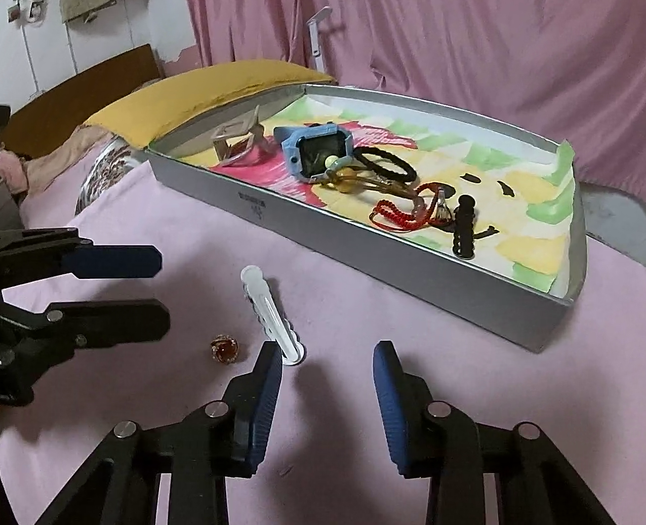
For the point at [220, 85] and the grey tray at [423, 275], whose distance to the camera is larger?
Answer: The point at [220, 85].
Any idea how far the grey tray at [423, 275] is from the white hair clip at [271, 315]?
Answer: 7.6cm.
Depth ordering question: the point at [408, 57] in front of the white hair clip at [271, 315] relative to the camera?
Answer: No.
Okay, the amber stone at [224, 350] versus the yellow pillow at [209, 91]: which one's closer to the camera?
Answer: The amber stone.
Any idea how far the blue watch at [316, 153] is from the yellow pillow at [209, 91]?
Answer: 52.5cm.
What's the distance from my viewpoint to the point at [307, 233]?
Answer: 17.4cm.
From this vantage point, how far off is the blue watch at [316, 153]?
Answer: 21.9cm.
distance camera the point at [478, 322]
Answer: 13.7cm.
